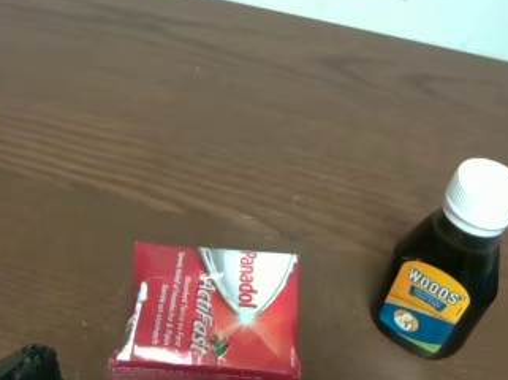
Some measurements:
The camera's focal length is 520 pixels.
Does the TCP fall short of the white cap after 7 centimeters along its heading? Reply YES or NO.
YES
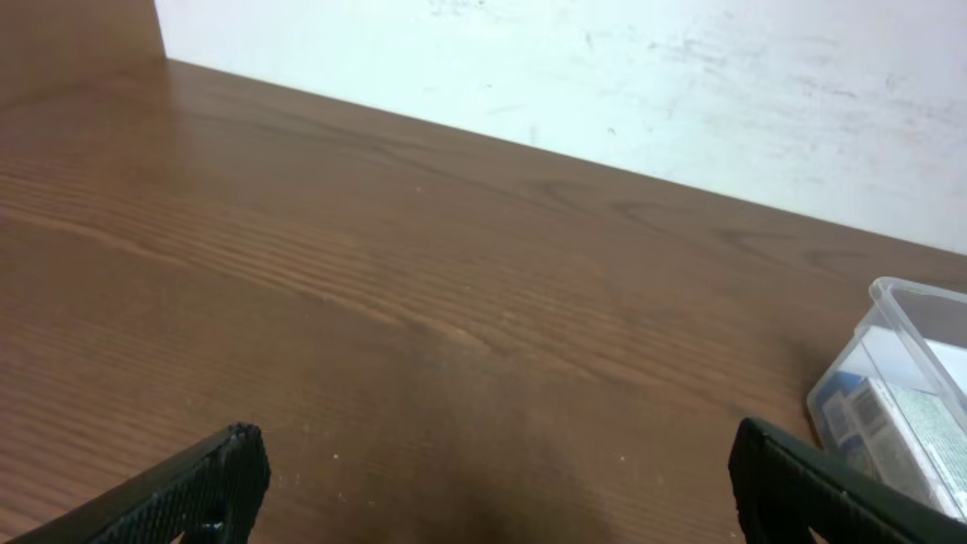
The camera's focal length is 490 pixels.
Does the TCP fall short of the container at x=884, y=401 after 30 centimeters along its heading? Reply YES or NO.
NO
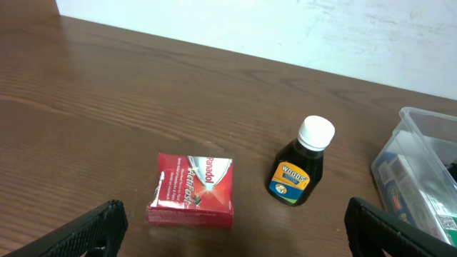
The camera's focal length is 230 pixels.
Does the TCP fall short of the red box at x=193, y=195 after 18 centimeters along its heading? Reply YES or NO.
NO
